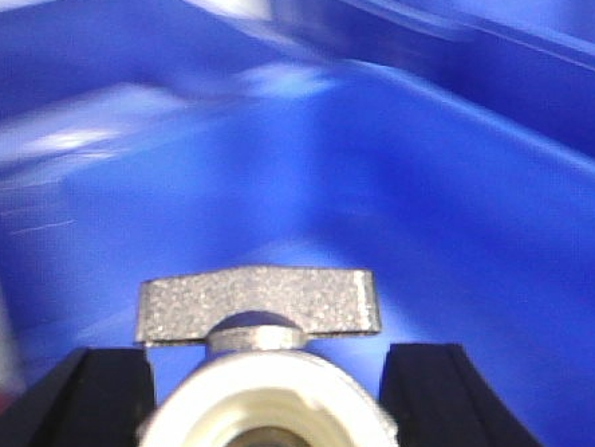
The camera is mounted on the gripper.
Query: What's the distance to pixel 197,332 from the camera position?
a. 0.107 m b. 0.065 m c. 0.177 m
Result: a
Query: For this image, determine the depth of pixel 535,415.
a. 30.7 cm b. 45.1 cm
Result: b
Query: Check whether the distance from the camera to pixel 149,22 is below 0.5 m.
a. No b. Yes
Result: a
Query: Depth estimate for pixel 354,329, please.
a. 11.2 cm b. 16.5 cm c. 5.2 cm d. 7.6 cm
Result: a
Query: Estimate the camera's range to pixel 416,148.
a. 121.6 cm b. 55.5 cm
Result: b
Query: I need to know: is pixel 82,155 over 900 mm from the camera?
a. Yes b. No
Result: b
